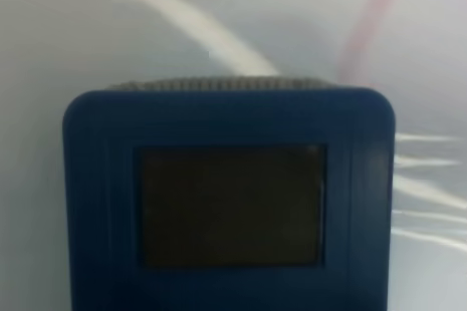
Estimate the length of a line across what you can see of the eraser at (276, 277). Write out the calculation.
Physical size: about 5.6 cm
Endpoints: (71, 280), (387, 276)
Size in the image = sqrt((387 - 71)^2 + (280 - 276)^2) = 316 px
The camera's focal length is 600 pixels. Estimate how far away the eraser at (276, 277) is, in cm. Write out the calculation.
Distance = focal length * physical size / size in the image = 600 * 5.6 / 316 = 10.6 cm
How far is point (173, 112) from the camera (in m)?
0.102
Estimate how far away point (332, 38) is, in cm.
12.7
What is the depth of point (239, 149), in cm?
10.4
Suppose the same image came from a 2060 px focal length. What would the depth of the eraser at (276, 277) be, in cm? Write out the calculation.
Distance = focal length * physical size / size in the image = 2060 * 5.6 / 316 = 36.5 cm
